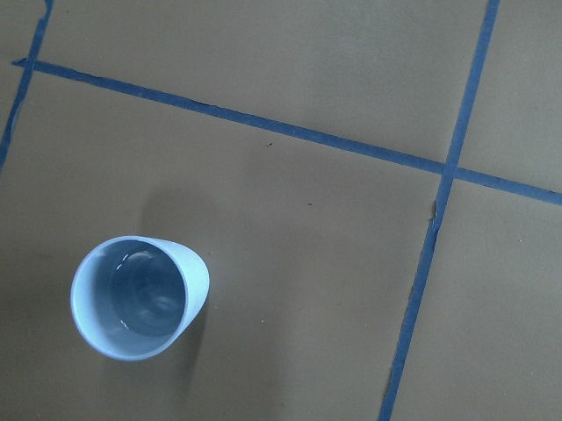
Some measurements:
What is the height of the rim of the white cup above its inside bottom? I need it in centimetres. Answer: 9.3
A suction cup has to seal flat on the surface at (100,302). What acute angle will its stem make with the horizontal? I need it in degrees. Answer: 4
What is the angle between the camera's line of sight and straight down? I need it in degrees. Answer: 5
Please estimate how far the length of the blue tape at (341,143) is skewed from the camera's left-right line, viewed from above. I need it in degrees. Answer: 15
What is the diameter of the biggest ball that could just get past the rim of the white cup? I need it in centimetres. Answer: 7.5
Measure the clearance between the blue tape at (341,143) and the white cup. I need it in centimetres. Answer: 11.7
